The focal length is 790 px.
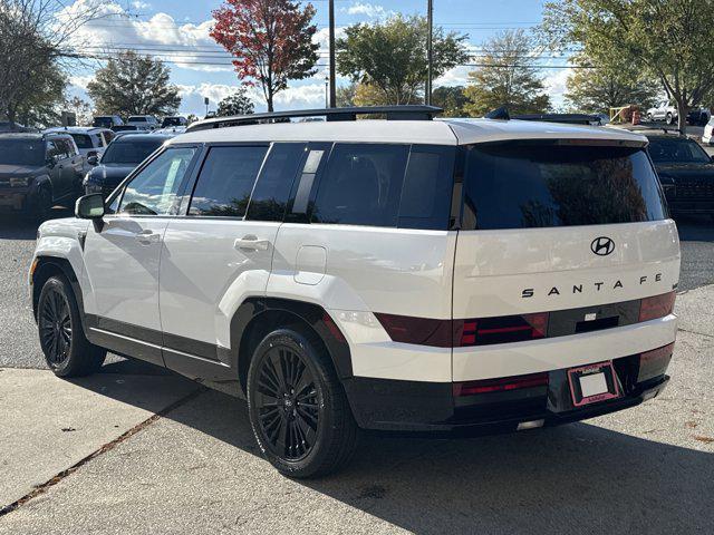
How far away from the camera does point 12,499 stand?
3.93 meters

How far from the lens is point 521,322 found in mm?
3549

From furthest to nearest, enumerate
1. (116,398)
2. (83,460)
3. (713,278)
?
(713,278) → (116,398) → (83,460)

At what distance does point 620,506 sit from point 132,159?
1369 centimetres

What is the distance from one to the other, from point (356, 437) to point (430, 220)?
3.91 ft

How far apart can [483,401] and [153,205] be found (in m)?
2.70

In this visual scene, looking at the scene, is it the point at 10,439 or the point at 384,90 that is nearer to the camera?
the point at 10,439

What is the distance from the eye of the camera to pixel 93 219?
215 inches

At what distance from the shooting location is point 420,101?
54.3 m

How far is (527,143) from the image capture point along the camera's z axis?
368 cm

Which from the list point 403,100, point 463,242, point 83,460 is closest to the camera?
point 463,242

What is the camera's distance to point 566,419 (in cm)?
371

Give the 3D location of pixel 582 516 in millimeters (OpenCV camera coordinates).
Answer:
(1049, 1157, 3664)

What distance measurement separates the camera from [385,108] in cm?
394

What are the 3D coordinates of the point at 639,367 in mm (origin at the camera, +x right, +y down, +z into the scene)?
(1448, 511, 4043)

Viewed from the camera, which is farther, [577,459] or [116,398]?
[116,398]

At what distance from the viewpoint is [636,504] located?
3807mm

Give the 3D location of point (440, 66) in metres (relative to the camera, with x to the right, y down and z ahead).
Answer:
(5.21, -12.63, 49.50)

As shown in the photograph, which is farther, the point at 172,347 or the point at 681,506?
the point at 172,347

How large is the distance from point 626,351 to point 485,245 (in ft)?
3.46

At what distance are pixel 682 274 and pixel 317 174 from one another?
7.53 m

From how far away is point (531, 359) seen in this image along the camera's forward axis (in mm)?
3564

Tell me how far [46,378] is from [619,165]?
442 centimetres
